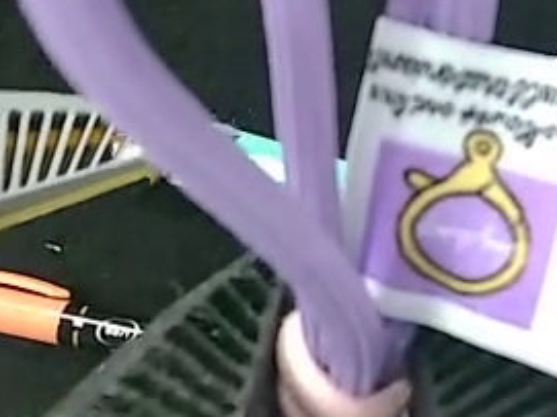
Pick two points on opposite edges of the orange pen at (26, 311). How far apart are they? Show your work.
Actual size ≈ 1.7 cm
Edge pixels: (21, 338), (33, 277)
Apparent size = √((33 - 21)² + (338 - 277)²) = 62 px
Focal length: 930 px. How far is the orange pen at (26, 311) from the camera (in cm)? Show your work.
Distance = focal length × actual size / apparent size = 930 × 1.7 / 62 = 25.5 cm
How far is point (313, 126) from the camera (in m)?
0.094
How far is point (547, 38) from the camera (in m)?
0.288
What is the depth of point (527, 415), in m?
0.094
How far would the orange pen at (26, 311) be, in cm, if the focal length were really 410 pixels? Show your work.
Distance = focal length × actual size / apparent size = 410 × 1.7 / 62 = 11.2 cm
